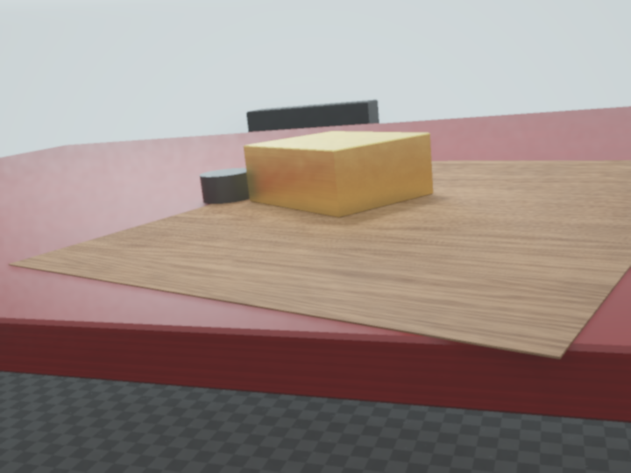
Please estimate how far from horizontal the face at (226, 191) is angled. 90°.
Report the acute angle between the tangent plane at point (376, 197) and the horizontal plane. 90°.
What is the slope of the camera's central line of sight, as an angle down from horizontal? 14°.
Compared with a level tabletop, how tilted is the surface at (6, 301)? 0°.
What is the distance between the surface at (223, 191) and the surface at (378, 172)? 5.8 in.
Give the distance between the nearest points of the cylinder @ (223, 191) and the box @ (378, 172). 0.4 in.
